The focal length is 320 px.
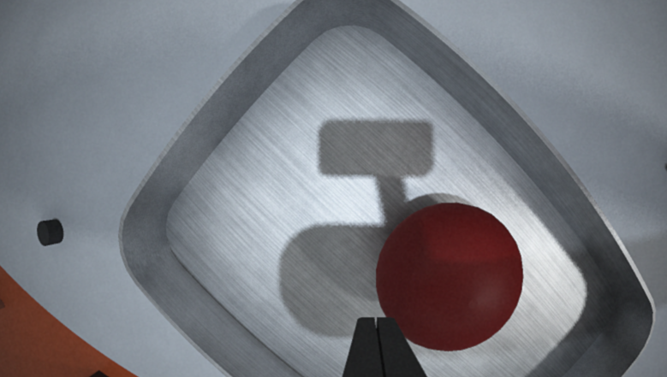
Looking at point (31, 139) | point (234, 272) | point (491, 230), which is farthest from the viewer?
point (31, 139)

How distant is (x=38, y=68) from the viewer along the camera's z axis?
195 mm

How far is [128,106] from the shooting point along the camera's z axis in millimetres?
184

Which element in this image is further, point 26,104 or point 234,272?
point 26,104

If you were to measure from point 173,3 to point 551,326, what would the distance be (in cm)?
33.5

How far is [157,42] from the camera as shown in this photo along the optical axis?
0.181 m

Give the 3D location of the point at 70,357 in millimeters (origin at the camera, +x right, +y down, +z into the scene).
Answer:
(-1614, 1034, 1294)

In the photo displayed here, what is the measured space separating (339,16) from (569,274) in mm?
206

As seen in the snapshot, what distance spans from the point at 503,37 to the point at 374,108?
0.315 feet

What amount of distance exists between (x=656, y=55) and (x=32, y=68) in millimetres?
552

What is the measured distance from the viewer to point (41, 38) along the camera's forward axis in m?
0.195

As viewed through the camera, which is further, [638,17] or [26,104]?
[26,104]

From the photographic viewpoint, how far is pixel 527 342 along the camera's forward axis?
6.34 inches

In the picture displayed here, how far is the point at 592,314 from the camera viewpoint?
0.156 m

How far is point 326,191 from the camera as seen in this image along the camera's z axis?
0.558 feet

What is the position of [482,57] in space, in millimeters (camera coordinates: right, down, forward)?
(87, -77, 163)

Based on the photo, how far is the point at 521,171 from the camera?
160 mm
